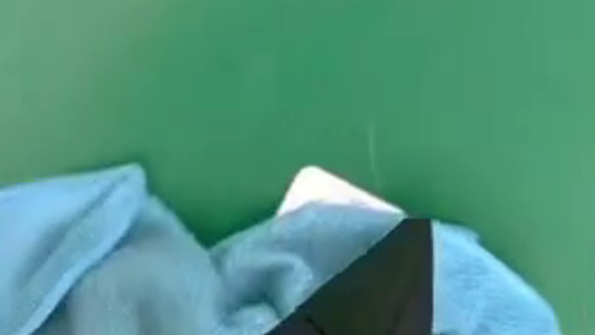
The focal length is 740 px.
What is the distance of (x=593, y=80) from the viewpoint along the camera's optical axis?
1.038 ft

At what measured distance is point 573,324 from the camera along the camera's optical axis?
344 mm

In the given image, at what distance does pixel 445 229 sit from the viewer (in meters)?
0.303

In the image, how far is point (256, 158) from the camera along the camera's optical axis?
30.3 centimetres

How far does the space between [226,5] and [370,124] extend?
7.4cm

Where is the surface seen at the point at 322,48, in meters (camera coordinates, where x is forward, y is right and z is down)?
(0.296, 0.011, -0.048)

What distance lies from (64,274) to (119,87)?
0.230 ft

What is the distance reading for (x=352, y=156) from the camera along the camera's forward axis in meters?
0.309

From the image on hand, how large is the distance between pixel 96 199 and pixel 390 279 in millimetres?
217

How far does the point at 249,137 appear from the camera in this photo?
0.987 feet

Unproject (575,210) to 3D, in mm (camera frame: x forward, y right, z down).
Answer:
(330, 130, 21)

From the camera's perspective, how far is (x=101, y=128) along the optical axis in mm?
292

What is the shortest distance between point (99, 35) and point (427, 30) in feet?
0.414

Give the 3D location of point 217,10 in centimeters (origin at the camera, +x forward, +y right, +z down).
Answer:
(28.7, -2.9, -6.0)

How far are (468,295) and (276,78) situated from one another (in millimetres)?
116

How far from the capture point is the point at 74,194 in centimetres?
28.3

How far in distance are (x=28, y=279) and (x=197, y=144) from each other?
0.075 m

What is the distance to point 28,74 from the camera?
0.284 m
